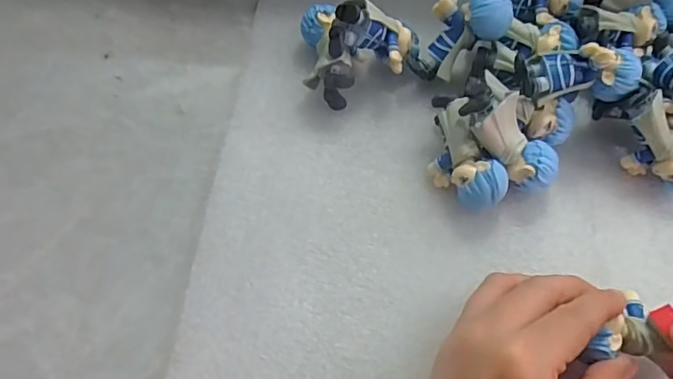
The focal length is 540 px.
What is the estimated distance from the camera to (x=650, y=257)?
0.274 metres

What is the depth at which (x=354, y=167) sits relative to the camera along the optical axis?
0.974ft

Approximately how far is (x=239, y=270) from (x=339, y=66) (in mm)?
122

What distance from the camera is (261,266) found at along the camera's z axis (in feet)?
0.871

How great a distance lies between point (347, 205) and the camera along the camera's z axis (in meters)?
0.285

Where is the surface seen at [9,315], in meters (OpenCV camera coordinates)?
(-0.153, 0.059, 0.263)

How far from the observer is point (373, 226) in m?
0.280

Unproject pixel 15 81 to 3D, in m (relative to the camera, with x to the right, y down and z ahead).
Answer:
(-0.189, -0.064, 0.328)

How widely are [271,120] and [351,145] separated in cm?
4.8

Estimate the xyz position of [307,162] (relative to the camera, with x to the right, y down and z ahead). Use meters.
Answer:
(-0.016, -0.015, 0.296)

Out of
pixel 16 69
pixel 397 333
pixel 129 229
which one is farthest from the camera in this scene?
pixel 16 69

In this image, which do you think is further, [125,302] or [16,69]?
[16,69]

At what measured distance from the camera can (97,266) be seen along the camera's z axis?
0.273 metres

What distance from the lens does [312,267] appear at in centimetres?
26.9

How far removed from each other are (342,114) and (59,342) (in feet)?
0.598

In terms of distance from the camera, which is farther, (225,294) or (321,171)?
(321,171)

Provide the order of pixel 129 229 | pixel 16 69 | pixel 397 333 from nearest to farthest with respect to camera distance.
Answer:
1. pixel 397 333
2. pixel 129 229
3. pixel 16 69

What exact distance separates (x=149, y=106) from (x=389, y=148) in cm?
14.2

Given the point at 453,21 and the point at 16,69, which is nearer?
the point at 453,21

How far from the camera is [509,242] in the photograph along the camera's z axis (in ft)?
0.909

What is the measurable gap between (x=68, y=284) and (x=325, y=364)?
0.131 meters

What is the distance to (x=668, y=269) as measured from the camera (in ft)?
0.888

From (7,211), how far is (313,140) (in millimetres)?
160
